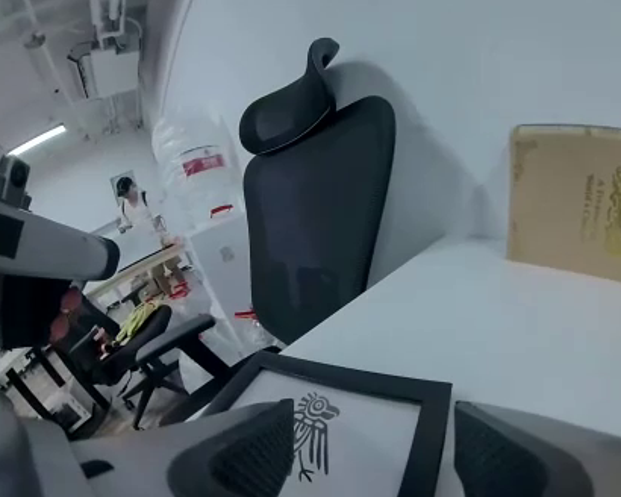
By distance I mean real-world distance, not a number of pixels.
Point (459, 493) and point (320, 249) are 0.419 meters apart.
The range from the camera to point (459, 493) is 0.054 meters.
The real-world distance between point (299, 135) and point (546, 259) is approximately 0.482 meters.
From the lens, point (546, 259) is about 0.186 meters away.
Seen from the camera, of point (388, 341) and point (320, 249) the further one is point (320, 249).
The 3D distance between point (290, 106) and point (517, 296) comes to 0.547 meters.
